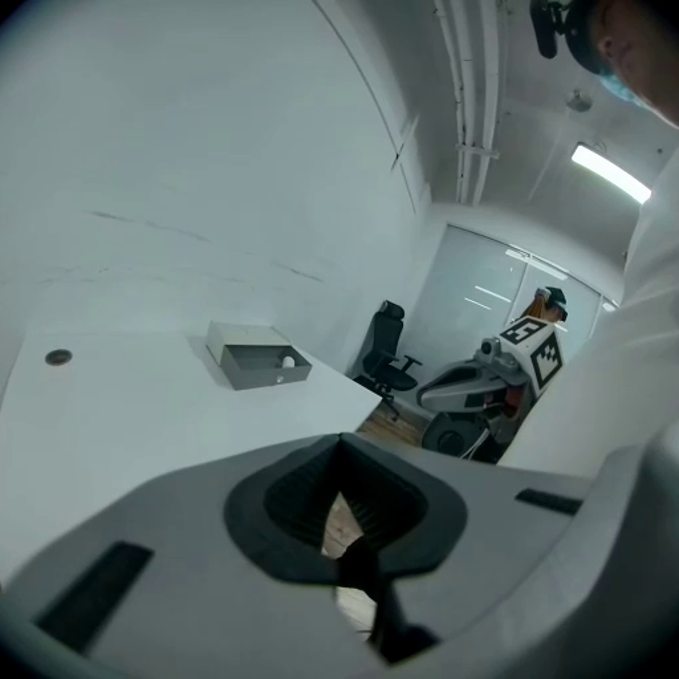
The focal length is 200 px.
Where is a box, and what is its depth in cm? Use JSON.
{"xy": [248, 354], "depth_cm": 55.8}
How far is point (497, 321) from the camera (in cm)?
200.1
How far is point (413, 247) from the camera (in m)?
2.257
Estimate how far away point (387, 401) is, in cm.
235.5
